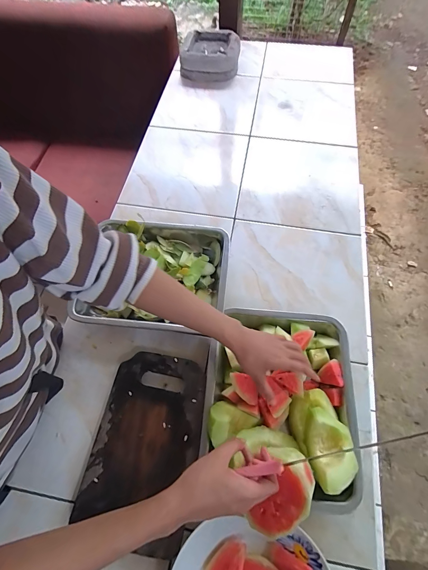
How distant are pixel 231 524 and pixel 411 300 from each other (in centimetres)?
154.9

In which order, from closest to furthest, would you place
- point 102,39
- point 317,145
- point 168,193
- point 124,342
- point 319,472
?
1. point 319,472
2. point 124,342
3. point 168,193
4. point 317,145
5. point 102,39

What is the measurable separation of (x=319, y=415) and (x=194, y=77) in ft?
3.376

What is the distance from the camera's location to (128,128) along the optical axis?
1.442m

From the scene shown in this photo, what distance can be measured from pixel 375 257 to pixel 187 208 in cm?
141.6

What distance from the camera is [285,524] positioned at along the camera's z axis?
1.200ft

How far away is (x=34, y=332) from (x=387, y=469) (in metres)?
1.407

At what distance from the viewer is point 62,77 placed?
1.338m

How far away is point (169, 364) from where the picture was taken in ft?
1.783

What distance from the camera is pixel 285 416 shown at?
0.481 metres

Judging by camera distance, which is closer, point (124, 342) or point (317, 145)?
point (124, 342)

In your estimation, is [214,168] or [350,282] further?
[214,168]

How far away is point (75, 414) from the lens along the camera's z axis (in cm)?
52.0

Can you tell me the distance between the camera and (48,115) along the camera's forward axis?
1.430 metres

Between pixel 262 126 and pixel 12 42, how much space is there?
121.1 cm

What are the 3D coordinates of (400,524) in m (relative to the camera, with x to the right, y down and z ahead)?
(0.698, 0.900, 1.101)

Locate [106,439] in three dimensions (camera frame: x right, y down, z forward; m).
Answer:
(-0.179, 0.258, 0.490)

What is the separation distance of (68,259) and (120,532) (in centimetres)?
27.0

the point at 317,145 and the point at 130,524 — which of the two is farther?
the point at 317,145

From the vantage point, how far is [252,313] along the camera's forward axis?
1.863 ft

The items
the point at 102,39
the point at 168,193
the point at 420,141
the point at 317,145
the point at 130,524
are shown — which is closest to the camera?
the point at 130,524

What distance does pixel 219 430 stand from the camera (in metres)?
0.436

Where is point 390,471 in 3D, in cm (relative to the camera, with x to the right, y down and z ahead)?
(70.4, 74.2, 116.9)
